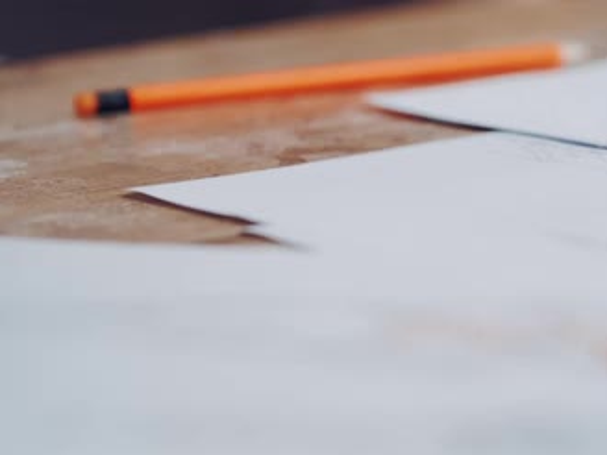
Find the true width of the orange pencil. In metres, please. 0.008
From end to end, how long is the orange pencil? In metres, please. 0.163
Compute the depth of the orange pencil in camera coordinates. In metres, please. 0.605
